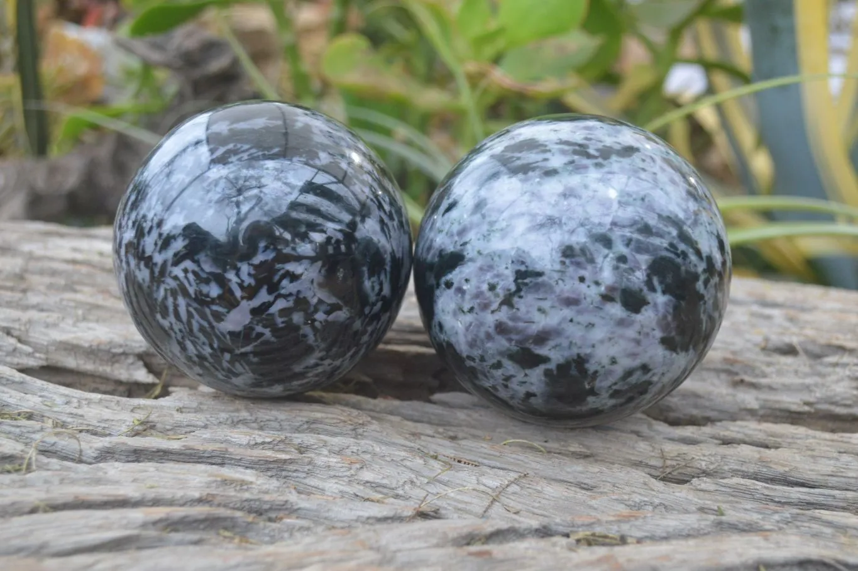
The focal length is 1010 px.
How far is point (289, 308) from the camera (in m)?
0.211
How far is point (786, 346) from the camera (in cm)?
26.5
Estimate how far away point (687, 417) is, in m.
0.241
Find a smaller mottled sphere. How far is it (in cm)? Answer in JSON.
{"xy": [571, 269], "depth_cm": 20.5}
